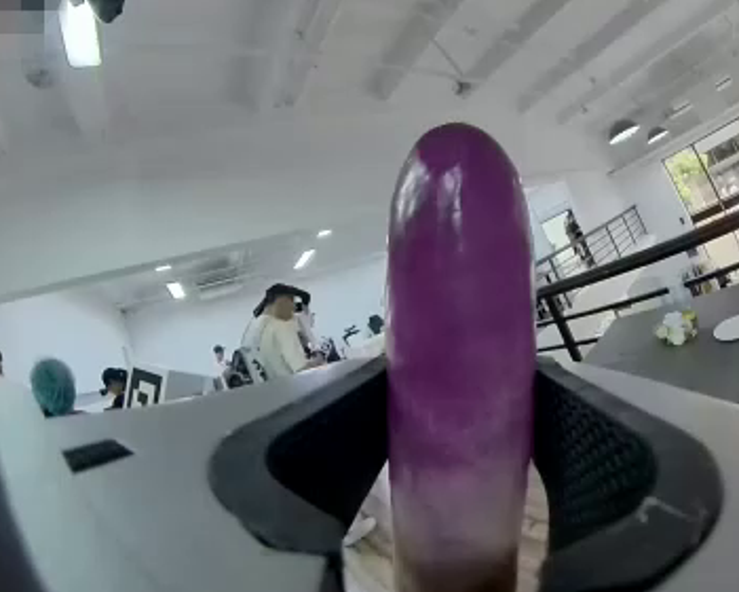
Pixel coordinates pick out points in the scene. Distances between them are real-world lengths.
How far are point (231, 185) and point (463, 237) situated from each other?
10.151ft

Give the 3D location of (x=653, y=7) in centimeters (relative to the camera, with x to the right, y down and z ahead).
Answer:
(361.6, -371.4, 198.0)

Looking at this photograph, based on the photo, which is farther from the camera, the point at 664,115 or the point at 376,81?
the point at 664,115

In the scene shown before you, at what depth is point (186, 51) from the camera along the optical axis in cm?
202.8

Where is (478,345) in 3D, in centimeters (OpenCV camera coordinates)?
(2.7, 1.4, 8.0)

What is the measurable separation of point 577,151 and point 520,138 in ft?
6.34

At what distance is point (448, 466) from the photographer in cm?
8.5

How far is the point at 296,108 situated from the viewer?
3.02 metres

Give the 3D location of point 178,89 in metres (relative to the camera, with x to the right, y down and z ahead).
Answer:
(-1.801, -1.648, 2.390)

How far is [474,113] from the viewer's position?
410.5cm

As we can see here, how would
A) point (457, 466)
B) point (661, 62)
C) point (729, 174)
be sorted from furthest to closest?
point (729, 174) > point (661, 62) > point (457, 466)

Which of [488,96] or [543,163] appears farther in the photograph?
[543,163]

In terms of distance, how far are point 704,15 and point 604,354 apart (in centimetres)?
611.2

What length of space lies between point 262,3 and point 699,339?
10.494 ft

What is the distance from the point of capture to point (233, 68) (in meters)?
2.37

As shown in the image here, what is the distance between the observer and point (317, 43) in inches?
82.94

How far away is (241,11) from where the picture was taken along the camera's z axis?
71.84 inches

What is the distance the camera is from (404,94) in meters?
3.41

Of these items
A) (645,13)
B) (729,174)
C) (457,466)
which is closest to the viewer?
(457,466)

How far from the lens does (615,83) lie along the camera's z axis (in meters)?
3.68

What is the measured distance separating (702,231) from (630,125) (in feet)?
11.98

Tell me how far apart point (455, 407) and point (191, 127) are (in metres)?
3.38

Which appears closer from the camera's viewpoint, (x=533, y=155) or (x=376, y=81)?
(x=376, y=81)
